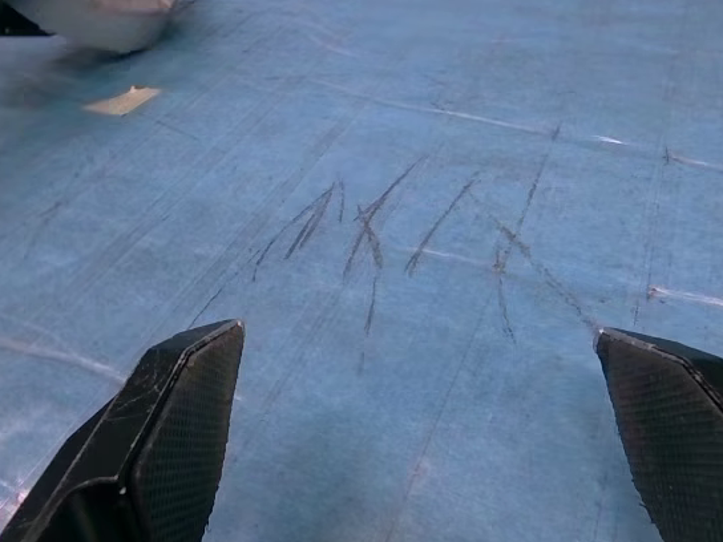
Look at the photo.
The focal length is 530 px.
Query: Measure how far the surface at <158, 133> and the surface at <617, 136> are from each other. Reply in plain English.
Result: distance from the surface at <158, 133> to the surface at <617, 136> is roughly 17.9 centimeters
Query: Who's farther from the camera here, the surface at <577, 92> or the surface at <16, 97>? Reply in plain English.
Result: When the surface at <577, 92> and the surface at <16, 97> are compared by camera distance, the farther is the surface at <16, 97>.
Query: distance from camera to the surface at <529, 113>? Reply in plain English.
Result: The surface at <529, 113> has a depth from the camera of 19.9 centimeters.
